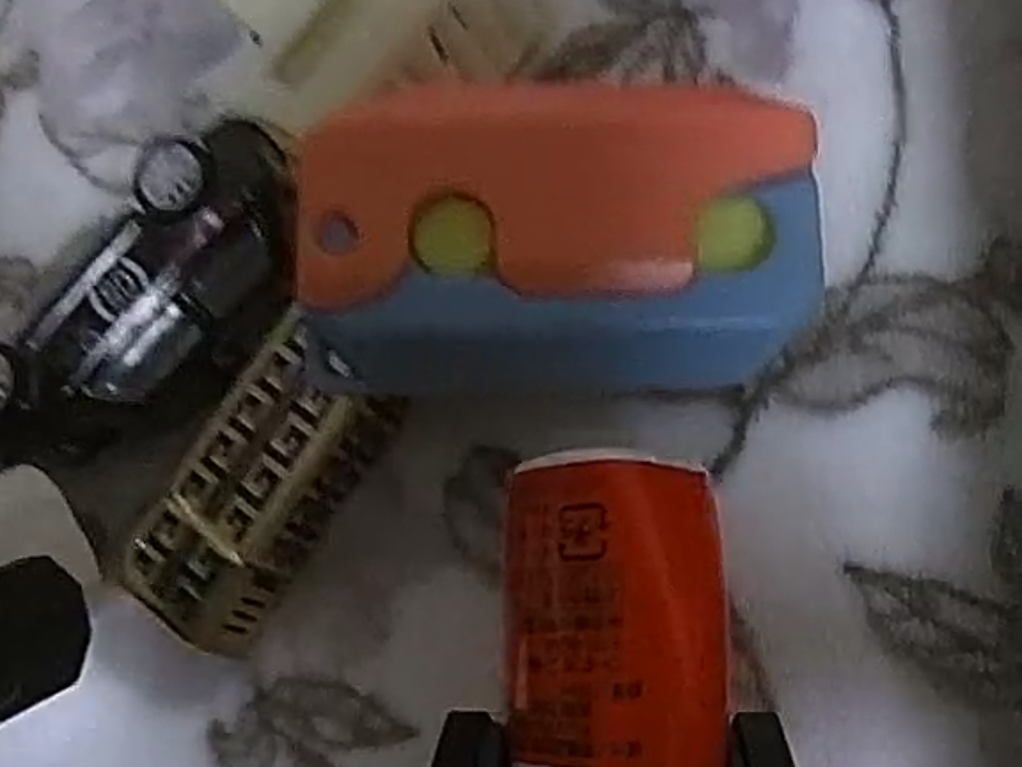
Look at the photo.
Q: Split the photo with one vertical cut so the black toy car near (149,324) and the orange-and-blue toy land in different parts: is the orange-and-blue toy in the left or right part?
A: right
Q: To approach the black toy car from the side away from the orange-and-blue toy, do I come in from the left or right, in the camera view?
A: left
